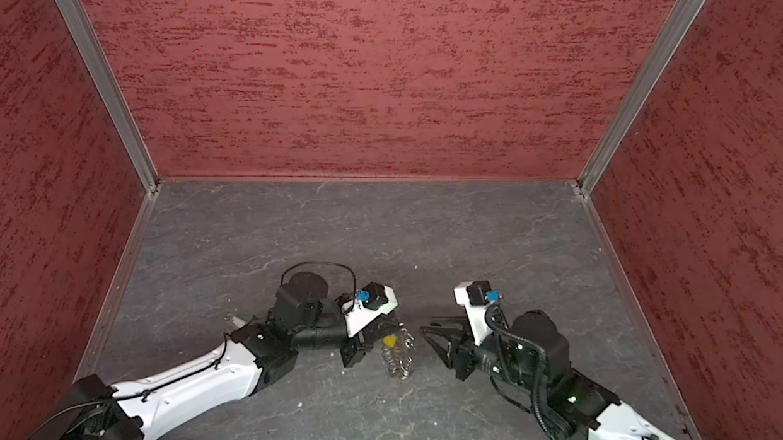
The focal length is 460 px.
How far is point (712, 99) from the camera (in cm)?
86.0
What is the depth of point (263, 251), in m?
1.086
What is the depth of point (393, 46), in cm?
96.8
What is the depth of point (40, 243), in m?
0.832
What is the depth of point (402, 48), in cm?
96.8
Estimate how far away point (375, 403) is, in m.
0.863
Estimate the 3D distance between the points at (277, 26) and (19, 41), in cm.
45.3
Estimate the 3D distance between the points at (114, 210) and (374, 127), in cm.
66.5
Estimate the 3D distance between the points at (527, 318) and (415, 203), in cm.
59.8
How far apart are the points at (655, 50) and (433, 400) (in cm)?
86.0
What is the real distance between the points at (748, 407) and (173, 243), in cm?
118.0
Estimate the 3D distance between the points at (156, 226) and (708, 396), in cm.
123.4
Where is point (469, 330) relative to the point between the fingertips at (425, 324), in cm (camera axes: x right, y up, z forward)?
5.3, 1.1, -8.7
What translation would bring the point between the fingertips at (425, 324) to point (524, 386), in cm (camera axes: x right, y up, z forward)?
11.9, -5.8, -12.8
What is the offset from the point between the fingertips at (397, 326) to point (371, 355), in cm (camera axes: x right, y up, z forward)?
-3.6, -9.5, 15.6
